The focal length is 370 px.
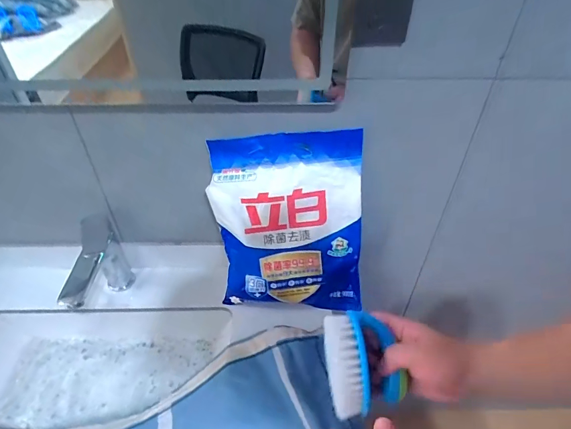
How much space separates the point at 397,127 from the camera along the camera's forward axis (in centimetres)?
61.2

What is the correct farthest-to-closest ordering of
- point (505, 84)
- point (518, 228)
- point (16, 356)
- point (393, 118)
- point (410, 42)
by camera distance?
point (518, 228)
point (16, 356)
point (393, 118)
point (505, 84)
point (410, 42)

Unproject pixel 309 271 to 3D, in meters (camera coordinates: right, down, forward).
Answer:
(0.042, 0.096, 0.634)

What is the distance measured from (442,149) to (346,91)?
22.2cm

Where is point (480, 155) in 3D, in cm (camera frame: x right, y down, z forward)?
(33.4, -10.1, 64.0)

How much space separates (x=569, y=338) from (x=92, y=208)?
26.81 inches

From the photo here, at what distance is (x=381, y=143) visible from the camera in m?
0.651

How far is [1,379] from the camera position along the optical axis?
0.652 m

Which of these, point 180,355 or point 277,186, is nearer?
point 277,186

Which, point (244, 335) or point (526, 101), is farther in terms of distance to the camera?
point (244, 335)

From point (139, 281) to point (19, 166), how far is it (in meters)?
0.275

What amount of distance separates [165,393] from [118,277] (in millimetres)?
224

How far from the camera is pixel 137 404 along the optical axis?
0.630m

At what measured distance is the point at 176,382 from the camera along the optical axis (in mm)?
665

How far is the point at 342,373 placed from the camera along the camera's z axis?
37.7 cm

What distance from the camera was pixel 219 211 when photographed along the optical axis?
0.609m

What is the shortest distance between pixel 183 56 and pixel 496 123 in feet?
4.389

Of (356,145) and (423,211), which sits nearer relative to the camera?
(356,145)

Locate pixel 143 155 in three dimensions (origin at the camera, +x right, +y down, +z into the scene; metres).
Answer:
(-0.226, -0.093, 0.591)

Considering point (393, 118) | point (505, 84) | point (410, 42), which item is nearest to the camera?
point (410, 42)

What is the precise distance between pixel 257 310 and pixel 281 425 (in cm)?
20.2

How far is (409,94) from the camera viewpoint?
534mm

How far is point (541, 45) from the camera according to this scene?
48.4 cm
